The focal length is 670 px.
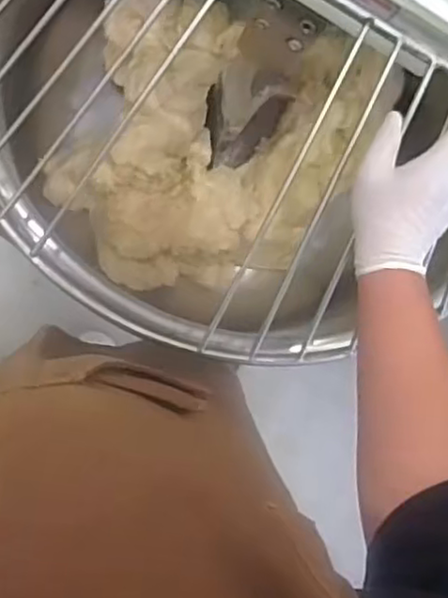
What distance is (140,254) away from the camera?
1.027 metres

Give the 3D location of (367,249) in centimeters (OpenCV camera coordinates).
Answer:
(11.7, -4.0, 55.4)

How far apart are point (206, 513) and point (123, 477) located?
4.6 centimetres

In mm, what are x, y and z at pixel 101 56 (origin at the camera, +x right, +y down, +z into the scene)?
(-192, -379, 1046)

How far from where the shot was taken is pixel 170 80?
3.158 ft

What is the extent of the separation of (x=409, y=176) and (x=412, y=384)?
6.74 inches

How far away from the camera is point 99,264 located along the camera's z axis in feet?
3.507

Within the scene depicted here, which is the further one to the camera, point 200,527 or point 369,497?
point 369,497

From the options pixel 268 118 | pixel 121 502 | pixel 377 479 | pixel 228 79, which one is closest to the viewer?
pixel 121 502

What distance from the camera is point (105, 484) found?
30.3 cm

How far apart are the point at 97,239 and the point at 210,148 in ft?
0.735

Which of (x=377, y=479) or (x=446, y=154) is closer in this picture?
(x=377, y=479)

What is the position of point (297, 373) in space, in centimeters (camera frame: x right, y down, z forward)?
(16.1, 16.5, 149.7)

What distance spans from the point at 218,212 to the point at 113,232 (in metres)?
0.161

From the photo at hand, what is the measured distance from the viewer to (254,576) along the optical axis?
0.247 meters

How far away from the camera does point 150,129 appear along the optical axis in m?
0.963

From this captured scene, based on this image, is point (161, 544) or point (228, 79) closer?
point (161, 544)

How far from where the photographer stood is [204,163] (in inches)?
40.53

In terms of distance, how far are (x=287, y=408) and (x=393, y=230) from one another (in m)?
1.003

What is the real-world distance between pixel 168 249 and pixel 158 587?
80.5 centimetres

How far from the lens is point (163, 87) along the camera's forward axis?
3.157ft

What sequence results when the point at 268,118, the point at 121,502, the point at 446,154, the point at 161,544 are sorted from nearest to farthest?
the point at 161,544
the point at 121,502
the point at 446,154
the point at 268,118

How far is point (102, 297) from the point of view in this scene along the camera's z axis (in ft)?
2.252
